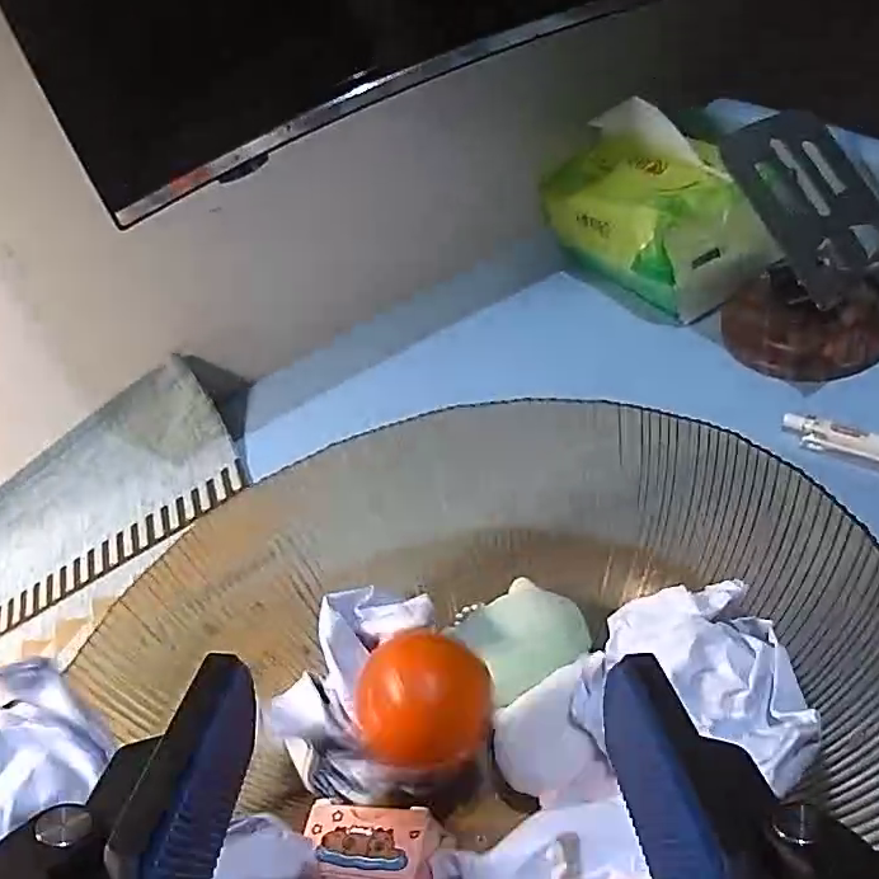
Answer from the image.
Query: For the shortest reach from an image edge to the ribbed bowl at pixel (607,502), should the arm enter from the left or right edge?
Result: Right
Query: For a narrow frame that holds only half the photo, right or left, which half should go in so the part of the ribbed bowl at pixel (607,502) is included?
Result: Right
